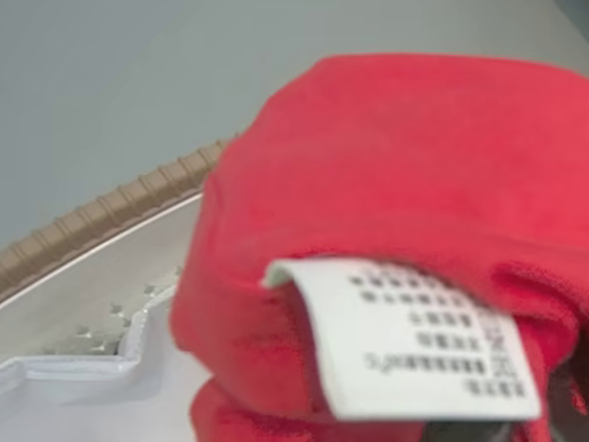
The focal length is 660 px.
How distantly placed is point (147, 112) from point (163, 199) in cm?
18.8

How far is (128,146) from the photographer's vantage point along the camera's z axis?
1.303ft

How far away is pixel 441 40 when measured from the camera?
0.435m

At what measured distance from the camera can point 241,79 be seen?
417 millimetres

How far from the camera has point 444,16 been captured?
0.443m

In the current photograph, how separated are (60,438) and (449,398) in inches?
8.63

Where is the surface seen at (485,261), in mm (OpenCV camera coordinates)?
(23, 5, 79)

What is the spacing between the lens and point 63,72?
0.415 m

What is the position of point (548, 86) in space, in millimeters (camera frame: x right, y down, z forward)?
(42, -24, 107)

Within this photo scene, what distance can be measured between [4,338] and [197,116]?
0.665ft

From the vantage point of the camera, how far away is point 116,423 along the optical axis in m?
0.273

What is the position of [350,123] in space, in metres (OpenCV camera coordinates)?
(0.009, -0.016, 0.110)

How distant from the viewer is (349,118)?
112 mm

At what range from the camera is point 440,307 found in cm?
7.9

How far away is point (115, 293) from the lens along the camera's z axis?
0.246 metres
